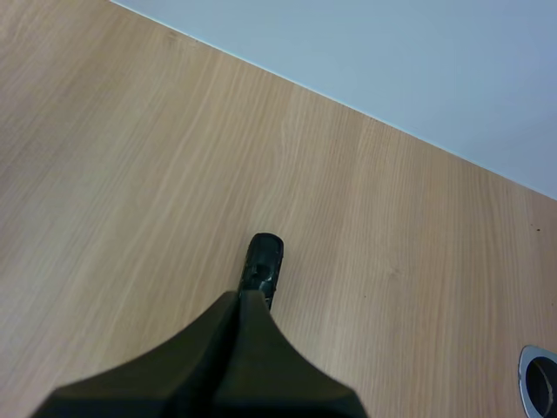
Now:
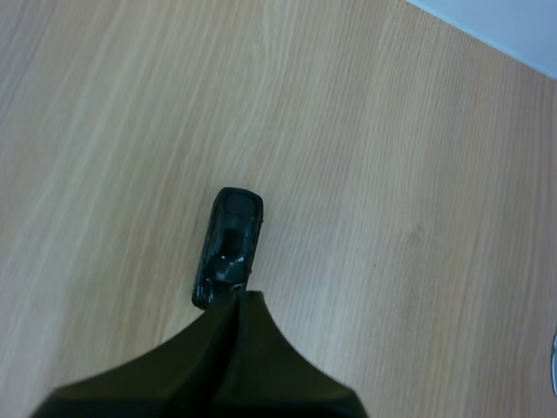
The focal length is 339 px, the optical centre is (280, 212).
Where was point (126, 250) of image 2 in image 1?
[188, 274]
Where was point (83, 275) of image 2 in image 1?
[159, 289]
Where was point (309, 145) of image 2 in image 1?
[313, 209]
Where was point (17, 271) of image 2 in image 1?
[117, 283]
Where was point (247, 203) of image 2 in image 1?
[273, 242]
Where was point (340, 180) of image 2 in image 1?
[336, 234]
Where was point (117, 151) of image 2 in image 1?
[186, 208]
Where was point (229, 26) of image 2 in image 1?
[259, 134]
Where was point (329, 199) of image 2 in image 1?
[328, 247]
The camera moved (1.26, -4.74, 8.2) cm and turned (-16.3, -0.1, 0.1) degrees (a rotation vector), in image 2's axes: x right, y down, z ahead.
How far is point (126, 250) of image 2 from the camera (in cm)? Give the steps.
In image 1: (188, 274)
Lens distortion: small
Without the rotation = (188, 274) rotated by (16.3, 0.1, -0.1) degrees = (190, 177)
Shift in y = 177 - 250 = -73 px
Pixels from centre = 177 - 212 = -35 px
Depth = (focal length * move down - pixels from centre * move ahead) / shift = (339 * (-4.74) - (-35) * 8.2) / (-73) = (-1606.86 - (-287)) / (-73) = -1319.86 / (-73) = 18.1 cm
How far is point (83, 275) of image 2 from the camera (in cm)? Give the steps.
In image 1: (159, 289)
Lens distortion: small
Without the rotation = (159, 289) rotated by (16.3, 0.1, -0.1) degrees = (163, 191)
Shift in y = 191 - 275 = -84 px
Pixels from centre = 191 - 212 = -21 px
Depth = (focal length * move down - pixels from centre * move ahead) / shift = (339 * (-4.74) - (-21) * 8.2) / (-84) = (-1606.86 - (-172.2)) / (-84) = -1434.66 / (-84) = 17.1 cm
